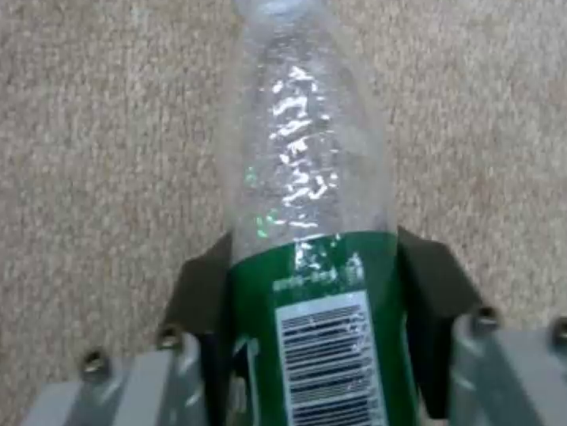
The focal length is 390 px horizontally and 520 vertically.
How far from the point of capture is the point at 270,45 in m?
0.121

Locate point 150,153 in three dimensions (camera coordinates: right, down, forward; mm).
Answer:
(-49, -16, 143)

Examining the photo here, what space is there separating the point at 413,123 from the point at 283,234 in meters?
0.094

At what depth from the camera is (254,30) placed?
0.127 metres

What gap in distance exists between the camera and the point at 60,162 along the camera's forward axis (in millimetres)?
135

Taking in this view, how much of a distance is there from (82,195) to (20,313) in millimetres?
34

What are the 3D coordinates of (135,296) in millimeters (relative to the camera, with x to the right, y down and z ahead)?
(-51, 21, 133)

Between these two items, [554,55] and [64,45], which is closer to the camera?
[64,45]

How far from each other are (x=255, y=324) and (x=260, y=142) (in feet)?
0.127

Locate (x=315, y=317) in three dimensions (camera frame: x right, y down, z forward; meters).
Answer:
(0.008, 0.019, 0.094)

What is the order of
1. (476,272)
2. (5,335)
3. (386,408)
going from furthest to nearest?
(476,272) > (5,335) > (386,408)

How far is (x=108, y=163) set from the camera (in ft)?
0.455

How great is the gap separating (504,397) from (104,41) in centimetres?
15.1

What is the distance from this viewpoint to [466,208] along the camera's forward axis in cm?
16.8

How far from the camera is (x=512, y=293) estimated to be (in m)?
0.166

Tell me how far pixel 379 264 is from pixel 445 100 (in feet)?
0.333

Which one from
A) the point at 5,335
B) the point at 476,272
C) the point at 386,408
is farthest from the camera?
the point at 476,272

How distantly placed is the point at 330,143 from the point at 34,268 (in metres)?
0.101

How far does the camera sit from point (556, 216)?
17.8cm

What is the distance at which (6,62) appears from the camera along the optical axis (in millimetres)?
137

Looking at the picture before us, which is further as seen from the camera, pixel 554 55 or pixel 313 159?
pixel 554 55

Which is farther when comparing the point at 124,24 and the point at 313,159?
the point at 124,24

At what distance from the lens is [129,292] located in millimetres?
133
